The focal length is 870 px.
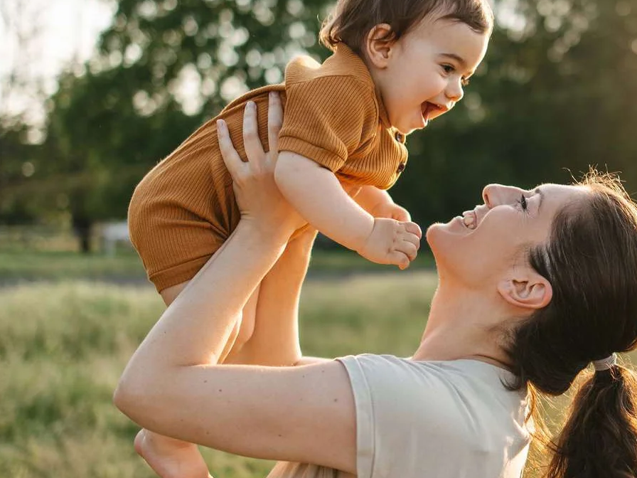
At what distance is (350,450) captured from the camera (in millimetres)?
1848

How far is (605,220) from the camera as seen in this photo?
81.7 inches

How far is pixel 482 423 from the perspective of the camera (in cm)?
190

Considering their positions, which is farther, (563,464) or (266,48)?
(266,48)

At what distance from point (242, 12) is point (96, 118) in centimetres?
585

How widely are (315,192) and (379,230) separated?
0.19m

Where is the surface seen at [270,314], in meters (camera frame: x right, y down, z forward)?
(-0.14, 0.21, 2.49)

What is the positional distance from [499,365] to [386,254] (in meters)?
0.39

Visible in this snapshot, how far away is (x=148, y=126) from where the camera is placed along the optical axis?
28.2 meters

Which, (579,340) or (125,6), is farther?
(125,6)

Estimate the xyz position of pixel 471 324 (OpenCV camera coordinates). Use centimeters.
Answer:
(38, 21, 212)

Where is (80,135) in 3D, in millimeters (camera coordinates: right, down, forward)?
(-7782, -3389, 28885)

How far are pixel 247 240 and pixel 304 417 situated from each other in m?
0.45

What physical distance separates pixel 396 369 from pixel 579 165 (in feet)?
118

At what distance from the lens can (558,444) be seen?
92.0 inches

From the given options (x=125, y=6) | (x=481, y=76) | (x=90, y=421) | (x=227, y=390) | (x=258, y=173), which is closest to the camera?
(x=227, y=390)

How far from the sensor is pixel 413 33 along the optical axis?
2.38 m

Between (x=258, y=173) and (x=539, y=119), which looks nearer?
(x=258, y=173)

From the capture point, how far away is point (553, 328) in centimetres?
209

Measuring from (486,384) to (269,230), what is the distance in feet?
2.05

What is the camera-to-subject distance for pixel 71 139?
95.6 feet

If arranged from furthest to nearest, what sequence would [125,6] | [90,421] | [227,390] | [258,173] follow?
[125,6] → [90,421] → [258,173] → [227,390]

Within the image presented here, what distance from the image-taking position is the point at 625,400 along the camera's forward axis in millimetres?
2260
